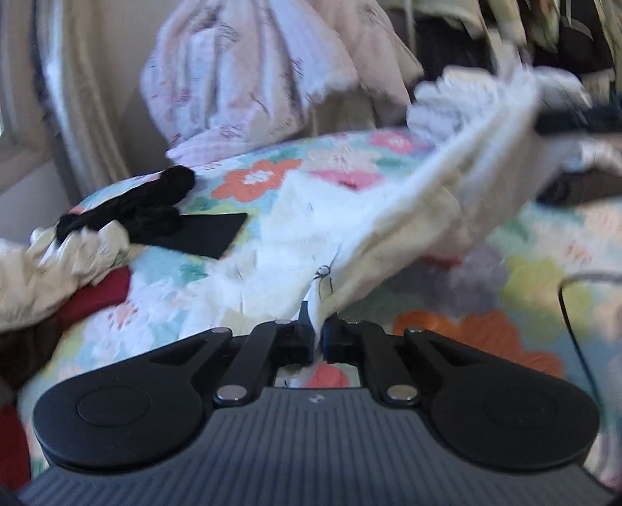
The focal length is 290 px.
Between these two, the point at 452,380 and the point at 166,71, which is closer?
the point at 452,380

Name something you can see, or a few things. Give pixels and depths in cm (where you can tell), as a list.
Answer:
- flowered bedspread (505,280): 24.7 cm
- cream garment (389,218)
- black garment (156,210): 41.8 cm

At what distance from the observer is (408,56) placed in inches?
33.11

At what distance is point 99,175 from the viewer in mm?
871

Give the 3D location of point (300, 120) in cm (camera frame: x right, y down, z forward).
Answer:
(-4.6, -33.5, 76.9)

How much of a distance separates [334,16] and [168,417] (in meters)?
1.000

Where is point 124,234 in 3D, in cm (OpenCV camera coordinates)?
(-29.3, -0.7, 37.3)

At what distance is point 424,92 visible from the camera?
2.034ft

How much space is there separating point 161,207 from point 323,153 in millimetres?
348

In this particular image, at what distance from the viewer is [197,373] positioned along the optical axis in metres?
0.066

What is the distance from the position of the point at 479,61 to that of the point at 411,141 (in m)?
0.703

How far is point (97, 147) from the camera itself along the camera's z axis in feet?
2.828

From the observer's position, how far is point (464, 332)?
0.206 m

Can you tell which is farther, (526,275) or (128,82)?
(128,82)

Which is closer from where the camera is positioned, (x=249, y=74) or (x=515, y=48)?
(x=249, y=74)

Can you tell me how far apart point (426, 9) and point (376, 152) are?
2.587ft

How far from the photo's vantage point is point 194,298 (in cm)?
30.1

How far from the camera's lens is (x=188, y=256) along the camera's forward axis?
36.8cm
